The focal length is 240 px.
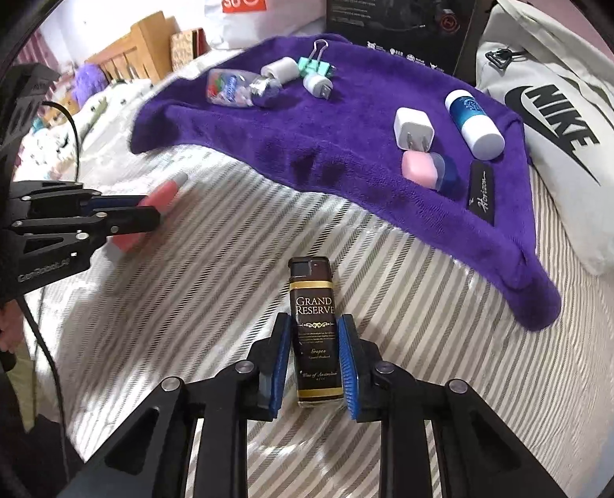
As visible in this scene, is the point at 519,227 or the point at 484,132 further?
the point at 484,132

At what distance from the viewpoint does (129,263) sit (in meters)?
0.15

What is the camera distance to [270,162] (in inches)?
6.12

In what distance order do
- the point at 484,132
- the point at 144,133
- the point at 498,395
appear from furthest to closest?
1. the point at 144,133
2. the point at 484,132
3. the point at 498,395

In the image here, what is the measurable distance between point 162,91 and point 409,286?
283 millimetres

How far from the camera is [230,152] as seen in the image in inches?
7.07

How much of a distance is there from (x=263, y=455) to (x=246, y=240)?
0.13 meters

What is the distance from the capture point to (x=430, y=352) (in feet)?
0.38

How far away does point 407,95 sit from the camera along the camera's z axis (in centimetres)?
21.4

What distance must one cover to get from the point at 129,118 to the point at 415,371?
0.45 meters

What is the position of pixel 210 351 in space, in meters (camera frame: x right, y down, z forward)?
(-0.055, 0.058, 0.123)

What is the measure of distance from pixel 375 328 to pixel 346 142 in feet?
0.46

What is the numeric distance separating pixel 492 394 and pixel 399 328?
3.30 inches

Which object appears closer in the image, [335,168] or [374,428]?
[374,428]

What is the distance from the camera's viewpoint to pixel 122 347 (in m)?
0.12

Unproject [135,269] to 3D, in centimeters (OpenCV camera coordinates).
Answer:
(-12.7, 1.4, 14.7)

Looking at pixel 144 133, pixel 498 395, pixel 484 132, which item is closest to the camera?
pixel 498 395

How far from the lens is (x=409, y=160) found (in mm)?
149

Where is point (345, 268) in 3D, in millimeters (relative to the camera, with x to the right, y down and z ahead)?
(22, 11, 141)

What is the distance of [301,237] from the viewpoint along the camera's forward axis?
0.497 feet

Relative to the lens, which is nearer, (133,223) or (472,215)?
(472,215)

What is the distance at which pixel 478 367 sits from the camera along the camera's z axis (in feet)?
0.36

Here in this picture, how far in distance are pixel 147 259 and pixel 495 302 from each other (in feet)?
0.80
